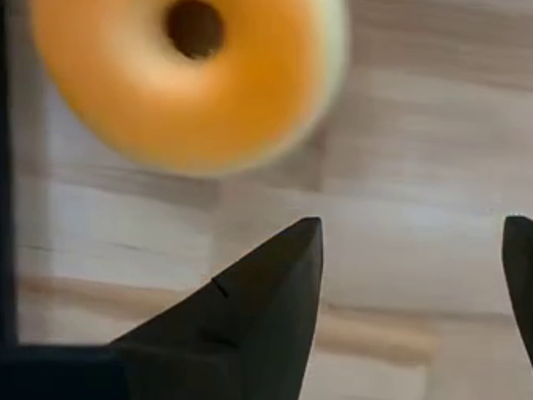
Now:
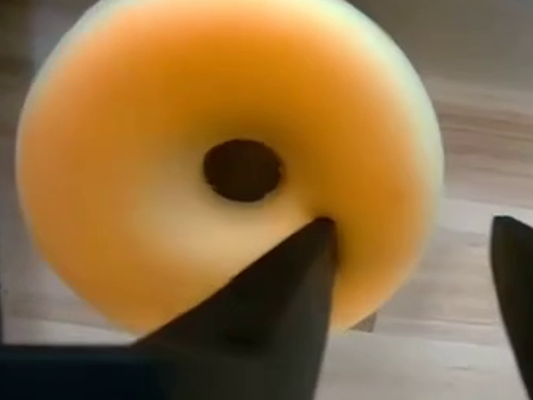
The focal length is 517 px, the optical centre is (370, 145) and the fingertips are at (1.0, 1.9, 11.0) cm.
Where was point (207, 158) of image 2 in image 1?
[170, 11]
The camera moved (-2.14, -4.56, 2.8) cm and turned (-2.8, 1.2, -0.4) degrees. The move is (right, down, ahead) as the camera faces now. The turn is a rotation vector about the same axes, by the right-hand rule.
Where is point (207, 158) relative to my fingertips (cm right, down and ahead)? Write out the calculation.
Same point in image 1: (170, 11)
Lens distortion: small
With the camera's turn undone = (170, 11) rotated by (2.8, -1.2, 0.4) degrees = (156, -19)
Parallax in y = -19 - 158 = -177 px
Pixels from centre = -19 - 145 = -164 px
Depth = (focal length · move down - pixels from centre · move ahead) / parallax = (517 · (-4.56) - (-164) · 2.8) / (-177) = (-2357.52 - (-459.2)) / (-177) = -1898.32 / (-177) = 10.7 cm
Right of the camera = (x - centre x) · depth / focal length = (207 - 370) · 10.7 / 517 = -3.4 cm
Down from the camera = (y - centre y) · depth / focal length = (158 - 145) · 10.7 / 517 = 0.3 cm
From the fingertips = (right, down, depth) - fingertips = (-3.4, 0.3, 10.7) - (1.0, 1.9, 11.0) = (-4.4, -1.6, -0.3) cm
If I closed now, would that point be between the fingertips? maybe
